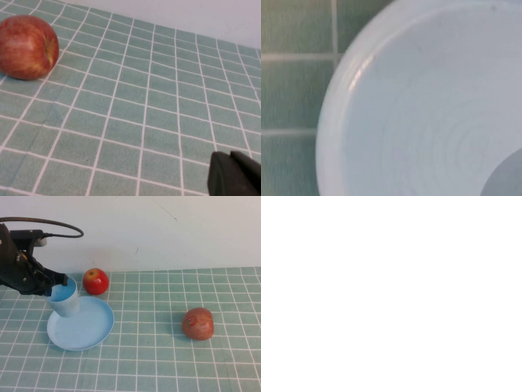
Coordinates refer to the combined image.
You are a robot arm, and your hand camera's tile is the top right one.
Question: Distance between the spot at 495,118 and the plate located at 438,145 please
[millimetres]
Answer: Looks like 38 millimetres.

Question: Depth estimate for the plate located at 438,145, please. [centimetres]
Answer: 31.2 centimetres.

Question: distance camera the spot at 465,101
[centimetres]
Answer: Estimated at 31.7 centimetres.

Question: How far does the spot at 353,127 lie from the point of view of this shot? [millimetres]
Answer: 304 millimetres, roughly.

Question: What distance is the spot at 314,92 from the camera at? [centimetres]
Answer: Somewhere near 30.8 centimetres.

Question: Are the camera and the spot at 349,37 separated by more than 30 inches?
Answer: no

